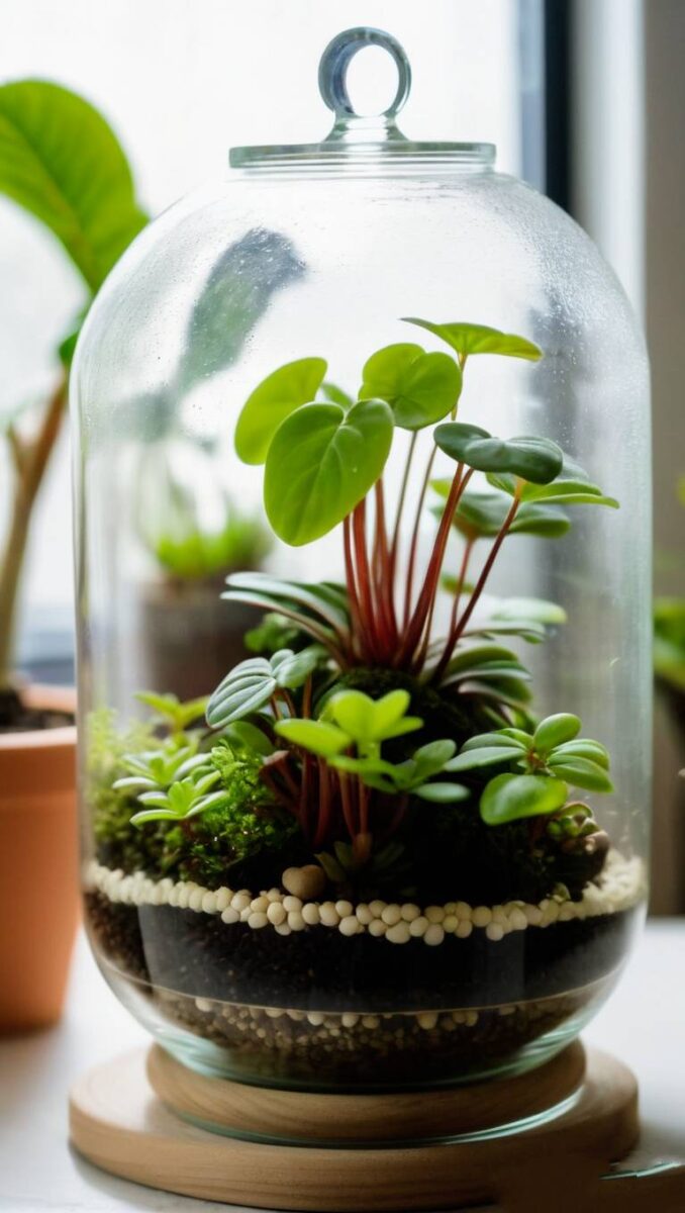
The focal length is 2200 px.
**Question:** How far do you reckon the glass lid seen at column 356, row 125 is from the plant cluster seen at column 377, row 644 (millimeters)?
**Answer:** Close to 153mm.

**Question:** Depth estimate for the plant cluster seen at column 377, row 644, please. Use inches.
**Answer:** Roughly 25.1in.

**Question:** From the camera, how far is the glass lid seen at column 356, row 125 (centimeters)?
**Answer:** It's roughly 64.9cm from the lens.

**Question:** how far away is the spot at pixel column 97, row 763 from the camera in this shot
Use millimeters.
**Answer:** Around 681mm.

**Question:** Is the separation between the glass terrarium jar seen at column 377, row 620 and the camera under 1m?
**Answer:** yes

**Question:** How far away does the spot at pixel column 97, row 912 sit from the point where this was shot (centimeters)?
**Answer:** The camera is 65.9cm from the spot at pixel column 97, row 912.

